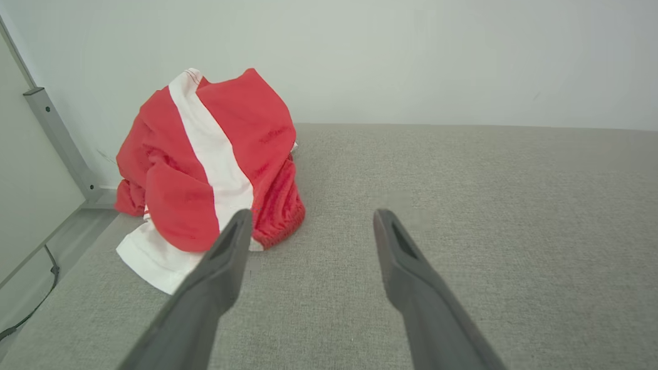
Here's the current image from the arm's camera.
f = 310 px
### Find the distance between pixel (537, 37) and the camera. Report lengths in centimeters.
54.7 cm

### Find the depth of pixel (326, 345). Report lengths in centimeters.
20.7 cm

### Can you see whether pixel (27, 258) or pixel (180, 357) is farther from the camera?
pixel (27, 258)

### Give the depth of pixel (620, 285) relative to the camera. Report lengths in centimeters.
23.3 cm

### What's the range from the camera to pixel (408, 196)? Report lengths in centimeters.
31.3 cm

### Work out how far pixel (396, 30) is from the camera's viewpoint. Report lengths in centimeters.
55.4 cm

